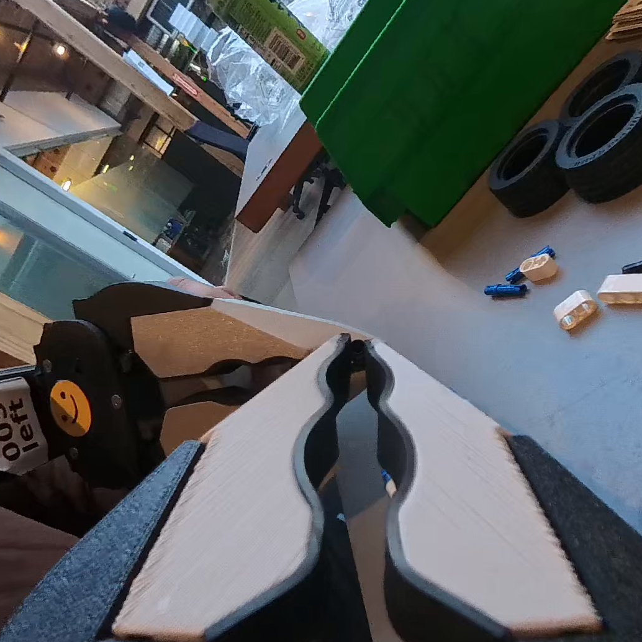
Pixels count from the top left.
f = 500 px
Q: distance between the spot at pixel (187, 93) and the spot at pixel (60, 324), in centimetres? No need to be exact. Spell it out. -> Five hundred eighty-five centimetres
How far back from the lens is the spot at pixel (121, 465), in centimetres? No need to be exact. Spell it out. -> Twenty-one centimetres
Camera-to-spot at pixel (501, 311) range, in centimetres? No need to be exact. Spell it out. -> Twenty-four centimetres
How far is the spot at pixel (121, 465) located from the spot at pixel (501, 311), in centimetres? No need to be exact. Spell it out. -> Eighteen centimetres
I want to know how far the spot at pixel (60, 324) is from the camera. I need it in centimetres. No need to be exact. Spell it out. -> Twenty-two centimetres
